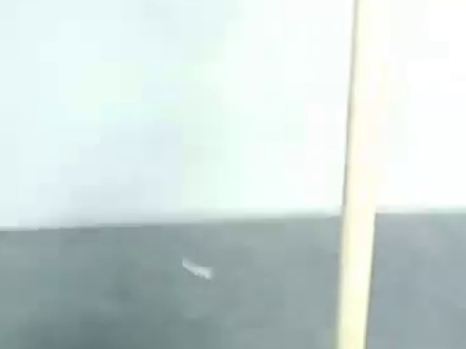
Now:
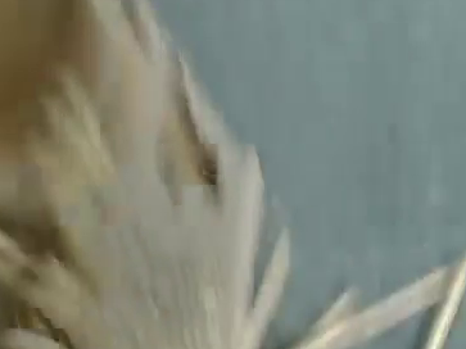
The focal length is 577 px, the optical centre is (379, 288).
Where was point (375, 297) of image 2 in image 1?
out of view
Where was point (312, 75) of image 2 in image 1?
out of view
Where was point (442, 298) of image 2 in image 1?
out of view
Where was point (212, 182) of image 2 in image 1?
out of view
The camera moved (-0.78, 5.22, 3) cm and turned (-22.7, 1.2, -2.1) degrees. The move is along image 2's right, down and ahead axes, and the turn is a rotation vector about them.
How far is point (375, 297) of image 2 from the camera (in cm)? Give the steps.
In image 1: out of view, so can't triangulate
Estimated depth ~ 31.0 cm
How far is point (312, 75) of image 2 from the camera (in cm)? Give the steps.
In image 1: out of view, so can't triangulate
Estimated depth ~ 33.6 cm
